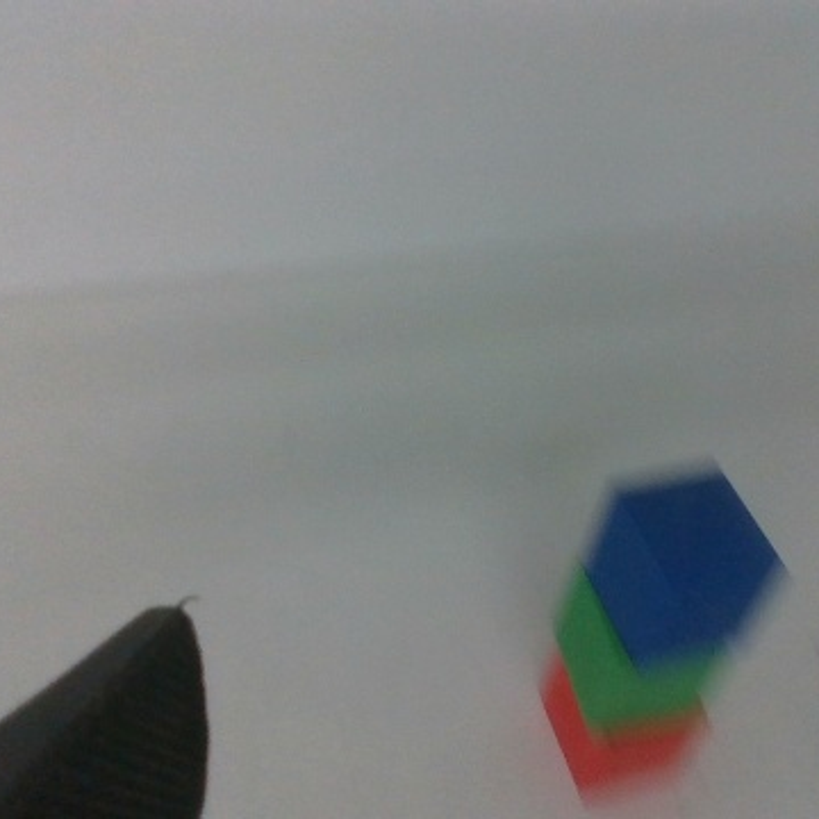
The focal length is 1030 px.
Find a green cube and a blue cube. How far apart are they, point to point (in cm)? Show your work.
Green cube: pixel (631, 697), depth ≈ 41.0 cm
Blue cube: pixel (681, 567), depth ≈ 37.6 cm
Difference in the image plane ≈ 5.8 cm
Depth difference = 41.0 − 37.6 = 3.4 cm
Total distance = √(difference in the image plane² + depth difference²) = √(5.8² + 3.4²) = 6.7 cm
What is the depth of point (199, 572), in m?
0.508
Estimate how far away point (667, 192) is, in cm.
74.7
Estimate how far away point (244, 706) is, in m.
0.462
